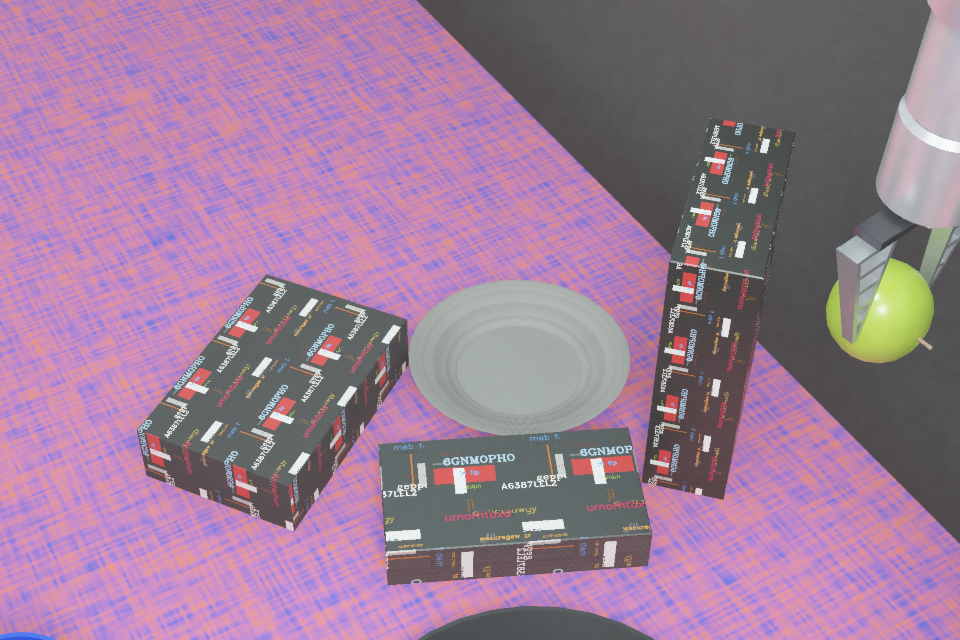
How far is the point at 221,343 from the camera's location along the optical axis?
1132 millimetres

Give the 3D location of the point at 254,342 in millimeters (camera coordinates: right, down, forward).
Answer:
(-165, 16, 1133)

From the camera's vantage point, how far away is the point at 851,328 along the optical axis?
90.6cm

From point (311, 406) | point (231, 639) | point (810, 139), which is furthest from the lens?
point (810, 139)

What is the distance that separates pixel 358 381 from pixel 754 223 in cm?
30.7

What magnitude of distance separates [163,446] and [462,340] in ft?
0.830

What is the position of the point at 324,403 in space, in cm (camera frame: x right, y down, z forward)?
(-11.0, 5.9, 108.9)

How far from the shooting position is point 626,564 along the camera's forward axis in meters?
1.046

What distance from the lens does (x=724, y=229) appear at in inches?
38.57

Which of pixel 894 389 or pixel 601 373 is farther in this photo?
pixel 894 389

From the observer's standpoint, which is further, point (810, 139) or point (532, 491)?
point (810, 139)

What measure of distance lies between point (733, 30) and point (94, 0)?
25.96 inches

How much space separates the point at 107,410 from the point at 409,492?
0.256 metres

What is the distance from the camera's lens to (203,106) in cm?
142.7

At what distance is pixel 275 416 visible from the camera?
3.542 ft

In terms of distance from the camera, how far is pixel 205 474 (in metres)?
1.069

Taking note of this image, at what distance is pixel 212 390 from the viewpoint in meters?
1.097
